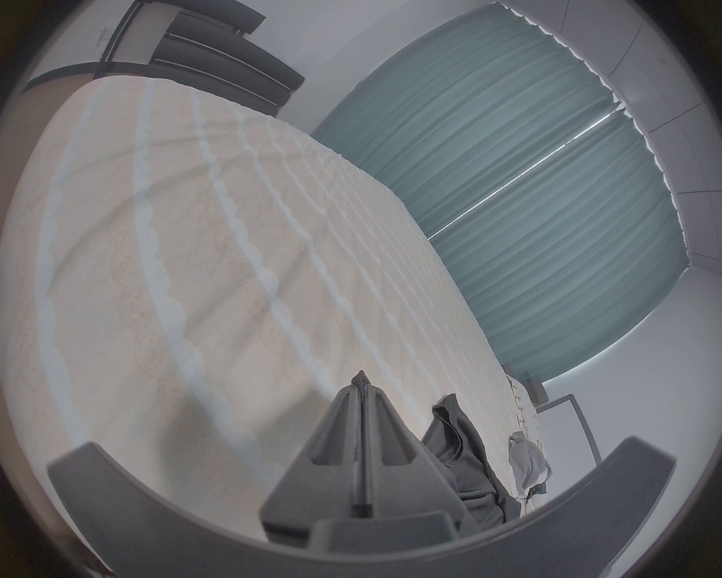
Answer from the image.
The image puts the point at column 519, row 321 at a depth of 132 centimetres.
Out of the point at column 238, row 149 and the point at column 212, row 216, closest to the camera is the point at column 212, row 216.
From where the picture was taken, the point at column 437, row 429 is about 21 centimetres away.
The point at column 510, row 259 is at a depth of 127 centimetres.
